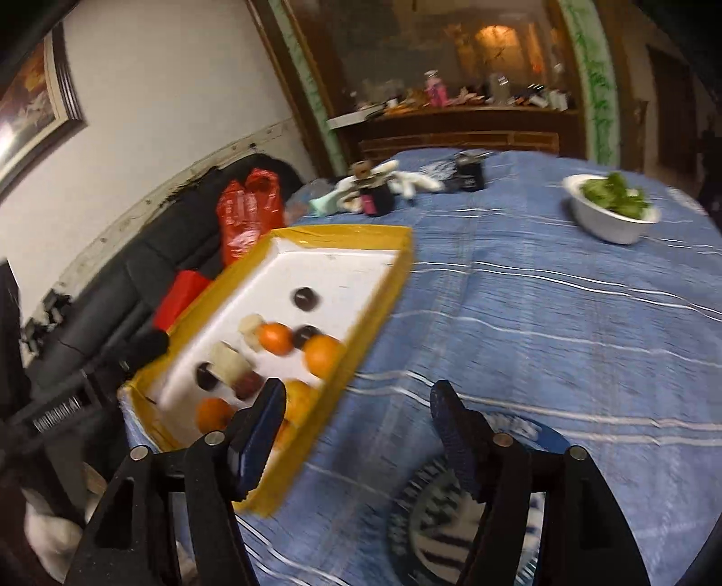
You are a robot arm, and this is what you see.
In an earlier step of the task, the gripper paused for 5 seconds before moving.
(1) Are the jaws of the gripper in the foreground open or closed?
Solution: The jaws of the gripper are open.
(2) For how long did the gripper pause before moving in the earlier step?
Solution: The gripper paused for 5 seconds.
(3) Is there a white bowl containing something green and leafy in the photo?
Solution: Yes, there is.
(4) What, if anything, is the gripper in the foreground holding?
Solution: The gripper is not holding anything.
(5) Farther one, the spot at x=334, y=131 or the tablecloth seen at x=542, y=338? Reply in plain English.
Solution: It's the spot at x=334, y=131.
